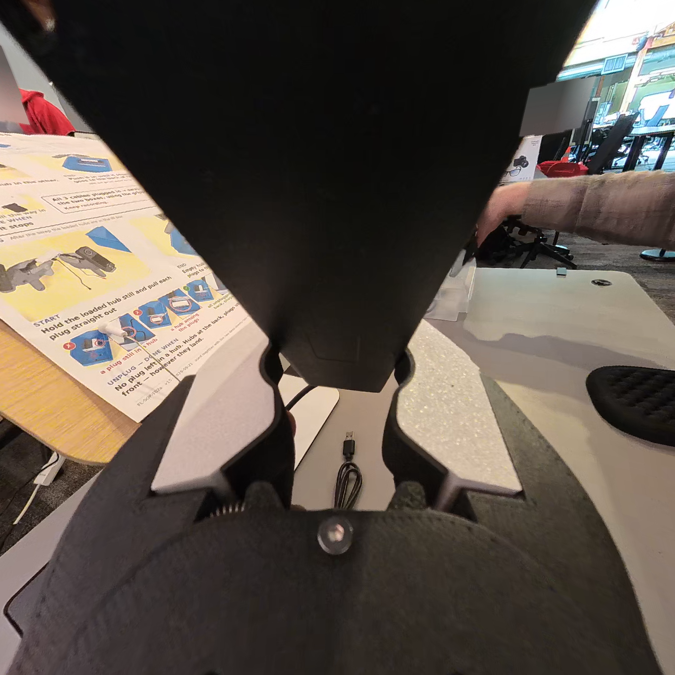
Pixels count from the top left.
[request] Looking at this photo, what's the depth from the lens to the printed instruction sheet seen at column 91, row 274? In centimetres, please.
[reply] 25.3
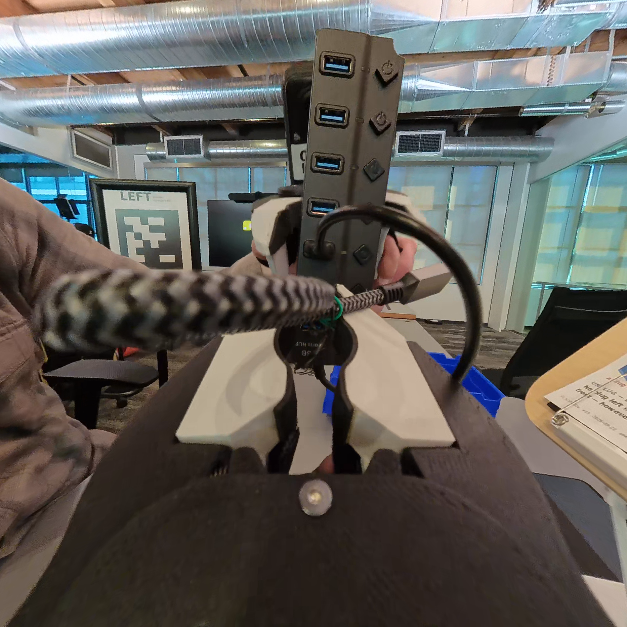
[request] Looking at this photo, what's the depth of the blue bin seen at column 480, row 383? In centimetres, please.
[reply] 51.7
